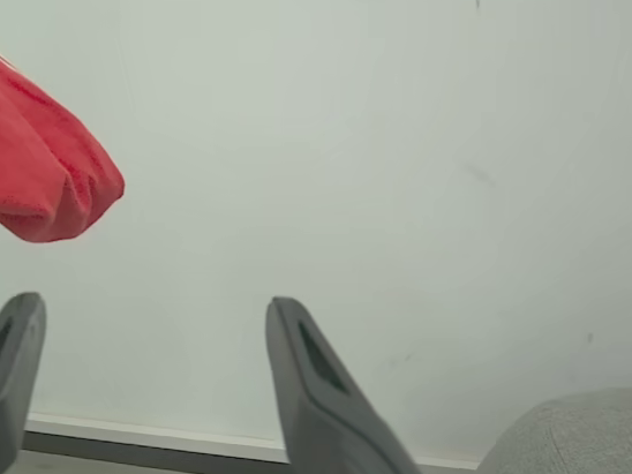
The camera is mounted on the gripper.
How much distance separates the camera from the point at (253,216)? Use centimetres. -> 64.8 cm
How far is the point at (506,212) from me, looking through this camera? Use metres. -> 0.641 m
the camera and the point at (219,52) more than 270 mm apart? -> yes
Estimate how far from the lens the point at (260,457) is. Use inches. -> 29.7 in
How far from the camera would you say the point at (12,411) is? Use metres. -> 0.079 m
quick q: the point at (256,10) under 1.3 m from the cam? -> yes
